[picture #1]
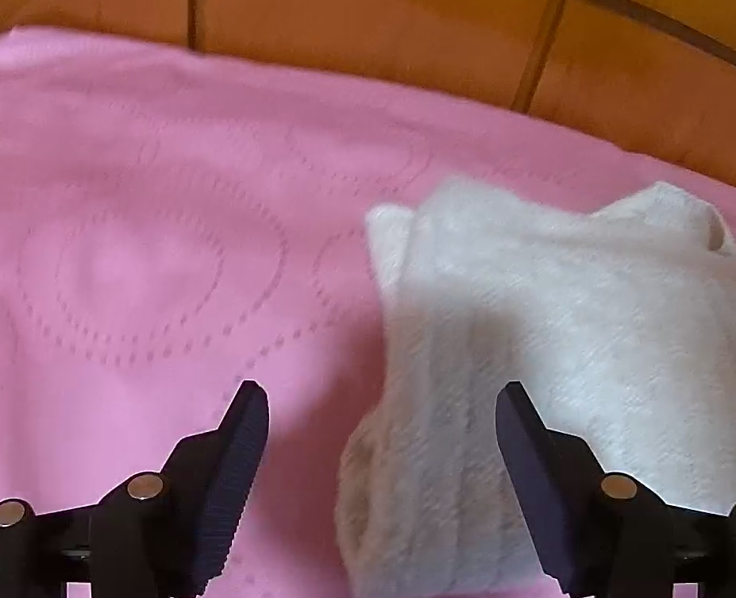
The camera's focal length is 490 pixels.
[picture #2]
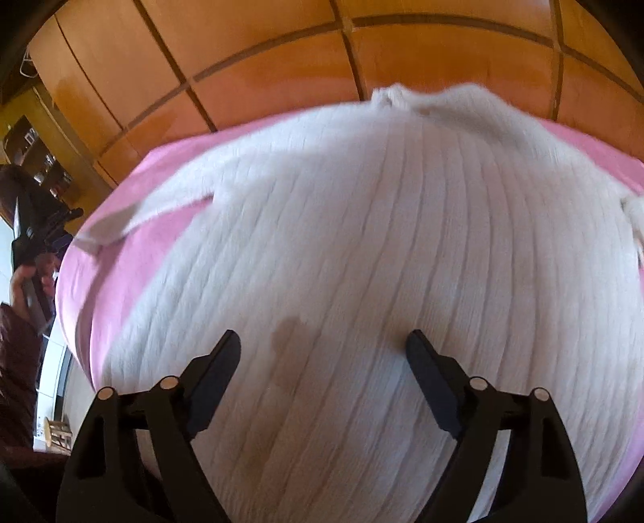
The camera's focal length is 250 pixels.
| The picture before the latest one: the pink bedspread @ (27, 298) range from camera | 23.4 centimetres |
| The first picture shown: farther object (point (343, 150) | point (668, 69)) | Point (668, 69) |
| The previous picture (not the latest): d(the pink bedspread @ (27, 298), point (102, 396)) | 8.9 centimetres |
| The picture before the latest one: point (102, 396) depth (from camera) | 20.5 centimetres |
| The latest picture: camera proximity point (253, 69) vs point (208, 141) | Point (253, 69) |
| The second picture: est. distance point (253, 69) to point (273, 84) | 5.1 centimetres |
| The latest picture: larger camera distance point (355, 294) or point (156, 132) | Point (156, 132) |
